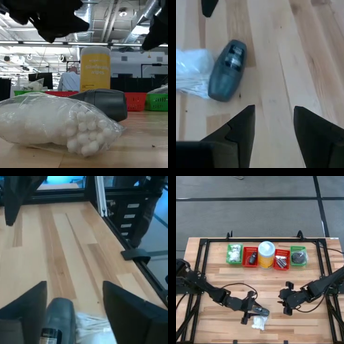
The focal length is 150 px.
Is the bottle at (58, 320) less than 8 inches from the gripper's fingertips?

yes

